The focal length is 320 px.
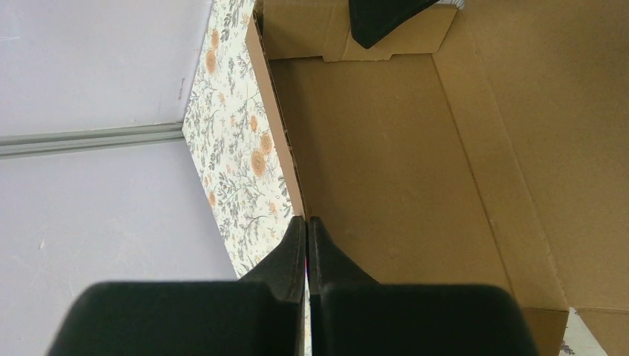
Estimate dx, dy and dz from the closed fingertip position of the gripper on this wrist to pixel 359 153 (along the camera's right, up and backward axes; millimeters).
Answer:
(26, 34, -29)

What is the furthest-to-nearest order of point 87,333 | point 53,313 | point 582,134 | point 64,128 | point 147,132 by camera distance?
1. point 147,132
2. point 64,128
3. point 53,313
4. point 582,134
5. point 87,333

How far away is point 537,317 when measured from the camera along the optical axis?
185 mm

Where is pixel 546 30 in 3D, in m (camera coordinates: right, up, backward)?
(0.117, 0.077, -0.161)

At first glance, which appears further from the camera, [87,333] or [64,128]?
[64,128]

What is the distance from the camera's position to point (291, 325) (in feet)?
0.16

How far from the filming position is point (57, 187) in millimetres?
577

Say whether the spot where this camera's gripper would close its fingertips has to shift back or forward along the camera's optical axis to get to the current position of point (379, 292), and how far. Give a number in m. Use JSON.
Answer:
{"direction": "back", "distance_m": 0.116}

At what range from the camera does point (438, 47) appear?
0.653 feet

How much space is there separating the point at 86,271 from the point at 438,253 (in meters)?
0.59

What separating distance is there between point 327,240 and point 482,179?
13.4 cm

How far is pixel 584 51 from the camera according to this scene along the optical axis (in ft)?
0.49

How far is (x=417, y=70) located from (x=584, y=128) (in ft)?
0.31

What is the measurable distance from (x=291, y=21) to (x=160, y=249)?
0.57 metres

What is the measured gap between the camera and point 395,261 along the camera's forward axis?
0.568ft

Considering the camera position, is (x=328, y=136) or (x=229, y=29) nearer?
(x=328, y=136)

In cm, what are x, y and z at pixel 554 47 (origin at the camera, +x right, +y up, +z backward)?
(12.1, 6.8, -15.9)

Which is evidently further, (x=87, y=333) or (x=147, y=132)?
(x=147, y=132)

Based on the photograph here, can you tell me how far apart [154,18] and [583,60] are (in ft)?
1.78

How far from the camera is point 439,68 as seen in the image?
204mm

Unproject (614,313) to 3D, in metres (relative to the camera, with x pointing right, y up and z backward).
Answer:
(0.151, -0.067, -0.160)

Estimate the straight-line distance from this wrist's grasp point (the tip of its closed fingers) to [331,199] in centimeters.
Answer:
2.5

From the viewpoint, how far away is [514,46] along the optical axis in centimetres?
17.2

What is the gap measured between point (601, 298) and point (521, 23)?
0.489 feet

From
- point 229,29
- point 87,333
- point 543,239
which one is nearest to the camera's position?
point 87,333

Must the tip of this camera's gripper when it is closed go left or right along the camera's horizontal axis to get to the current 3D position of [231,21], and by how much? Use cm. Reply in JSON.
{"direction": "left", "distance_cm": 11.6}

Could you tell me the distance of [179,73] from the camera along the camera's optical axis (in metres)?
0.61
